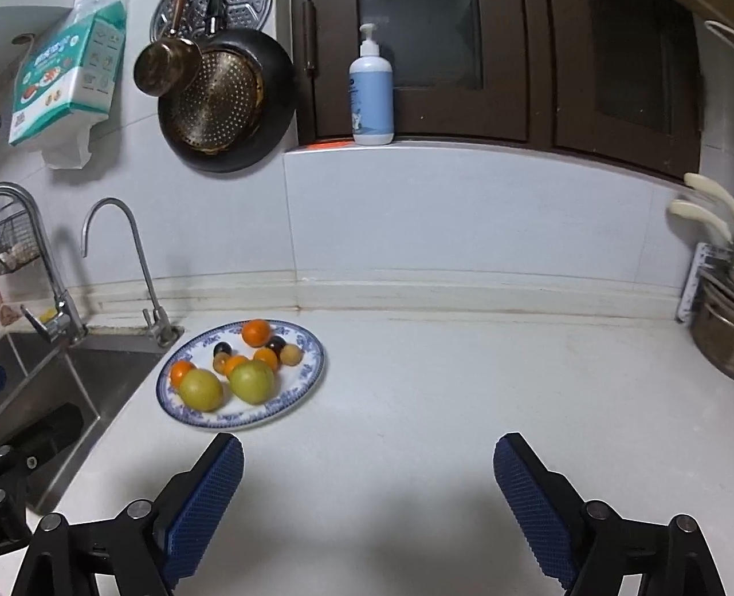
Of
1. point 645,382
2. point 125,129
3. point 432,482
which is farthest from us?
point 125,129

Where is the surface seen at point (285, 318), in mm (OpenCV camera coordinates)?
(-126, 31, 538)

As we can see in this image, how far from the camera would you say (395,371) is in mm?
413

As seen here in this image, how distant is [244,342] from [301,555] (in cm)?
30.6

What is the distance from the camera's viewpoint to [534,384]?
1.231ft

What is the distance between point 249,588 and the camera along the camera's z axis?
0.180m

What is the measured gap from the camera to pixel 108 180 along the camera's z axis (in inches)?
19.44

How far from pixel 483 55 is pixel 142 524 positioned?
2.011 ft

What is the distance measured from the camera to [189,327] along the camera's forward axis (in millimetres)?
532

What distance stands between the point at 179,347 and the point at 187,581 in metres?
0.363

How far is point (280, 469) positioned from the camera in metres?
0.286

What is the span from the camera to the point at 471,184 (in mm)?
463

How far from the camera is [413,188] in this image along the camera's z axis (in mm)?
476

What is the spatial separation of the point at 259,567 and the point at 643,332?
626 mm

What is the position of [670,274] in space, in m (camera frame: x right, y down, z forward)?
(0.552, -0.062, 0.470)

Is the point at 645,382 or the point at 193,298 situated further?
the point at 193,298

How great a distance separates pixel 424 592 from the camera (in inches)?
7.05

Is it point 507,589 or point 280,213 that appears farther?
point 280,213

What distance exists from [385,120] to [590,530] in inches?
19.44

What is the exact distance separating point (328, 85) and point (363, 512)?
556 millimetres

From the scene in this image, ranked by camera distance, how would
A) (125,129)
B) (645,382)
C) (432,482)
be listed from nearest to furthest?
(432,482) < (645,382) < (125,129)

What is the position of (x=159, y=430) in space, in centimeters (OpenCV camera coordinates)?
(-23.3, 14.1, 32.4)

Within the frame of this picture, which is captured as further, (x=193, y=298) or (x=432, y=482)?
(x=193, y=298)
